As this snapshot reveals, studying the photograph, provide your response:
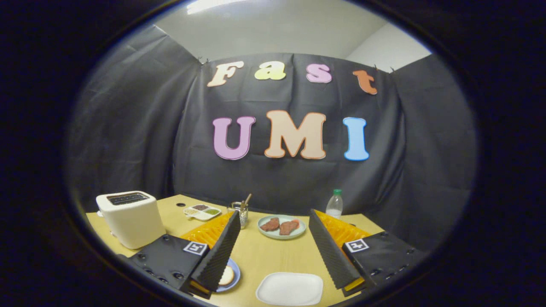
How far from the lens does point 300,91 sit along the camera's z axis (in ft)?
2.935

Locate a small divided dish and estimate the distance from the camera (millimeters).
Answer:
(202,212), 604 millimeters

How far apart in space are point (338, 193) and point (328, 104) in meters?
0.708

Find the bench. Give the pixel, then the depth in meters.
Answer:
[256, 251], 0.370 meters

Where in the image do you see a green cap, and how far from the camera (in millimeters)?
[338,192], 487 millimeters

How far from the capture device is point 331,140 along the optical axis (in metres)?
0.849

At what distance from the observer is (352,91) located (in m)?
0.835

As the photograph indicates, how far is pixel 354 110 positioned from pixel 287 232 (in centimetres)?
95.6

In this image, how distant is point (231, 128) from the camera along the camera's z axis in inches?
36.87

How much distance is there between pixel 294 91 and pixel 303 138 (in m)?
0.410

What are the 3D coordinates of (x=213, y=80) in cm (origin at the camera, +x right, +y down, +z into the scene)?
(-58.4, -82.5, 99.1)

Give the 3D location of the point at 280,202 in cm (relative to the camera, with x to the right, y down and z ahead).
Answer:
(2.1, 32.7, 86.9)

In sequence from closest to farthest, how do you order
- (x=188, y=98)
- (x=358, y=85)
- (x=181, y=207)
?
(x=181, y=207), (x=358, y=85), (x=188, y=98)

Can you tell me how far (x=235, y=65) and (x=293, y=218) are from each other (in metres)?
1.460

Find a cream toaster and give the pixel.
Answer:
(130, 217)

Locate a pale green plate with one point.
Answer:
[281, 233]

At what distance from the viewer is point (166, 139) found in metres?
0.800

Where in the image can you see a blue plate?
(233, 277)

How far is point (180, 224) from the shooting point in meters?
0.439

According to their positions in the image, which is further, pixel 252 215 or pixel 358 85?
pixel 358 85

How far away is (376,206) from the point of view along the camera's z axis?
2.395ft

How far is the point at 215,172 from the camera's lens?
3.031 feet

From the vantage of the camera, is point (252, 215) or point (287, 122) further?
point (287, 122)
